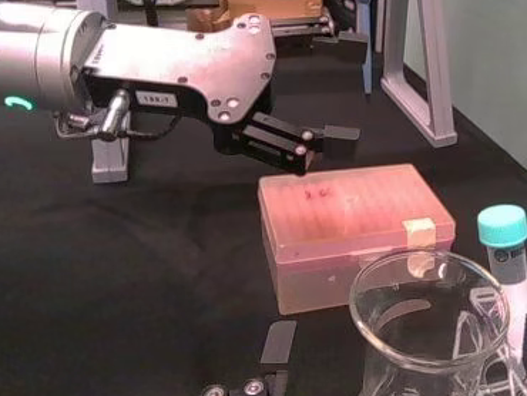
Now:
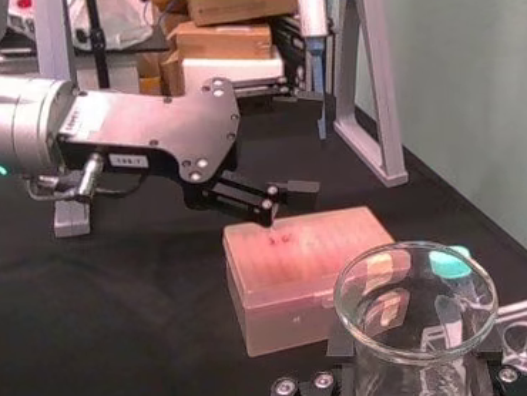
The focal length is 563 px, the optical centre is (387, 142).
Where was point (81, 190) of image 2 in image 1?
[105, 127]
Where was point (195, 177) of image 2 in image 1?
[225, 117]
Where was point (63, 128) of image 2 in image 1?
[89, 62]
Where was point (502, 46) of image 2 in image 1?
out of view
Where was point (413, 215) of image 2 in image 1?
[462, 177]
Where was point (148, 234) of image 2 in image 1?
[186, 184]
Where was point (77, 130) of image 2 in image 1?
[104, 64]
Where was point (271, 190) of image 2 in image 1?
[306, 135]
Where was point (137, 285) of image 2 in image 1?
[171, 235]
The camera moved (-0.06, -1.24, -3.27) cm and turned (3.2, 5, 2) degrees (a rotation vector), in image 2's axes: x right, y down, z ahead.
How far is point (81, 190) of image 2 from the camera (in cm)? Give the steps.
In image 1: (105, 127)
Lens distortion: small
Corrected for the turn = (105, 127) rotated by (-3.2, -5, -2) degrees = (41, 170)
Parallax in x = 41 - 81 = -40 px
Pixels from centre = 41 - 387 = -346 px
Depth = (focal length * move right - pixels from centre * move ahead) / parallax = (563 * (-0.06) - (-346) * (-3.27)) / (-40) = (-33.78 - 1131.42) / (-40) = -1165.2 / (-40) = 29.1 cm
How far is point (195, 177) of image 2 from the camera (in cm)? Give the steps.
In image 1: (225, 117)
Lens distortion: small
Corrected for the turn = (225, 117) rotated by (-3.2, -5, -2) degrees = (170, 155)
Parallax in x = 170 - 195 = -25 px
Pixels from centre = 170 - 387 = -217 px
Depth = (focal length * move right - pixels from centre * move ahead) / parallax = (563 * (-0.06) - (-217) * (-3.27)) / (-25) = (-33.78 - 709.59) / (-25) = -743.37 / (-25) = 29.7 cm
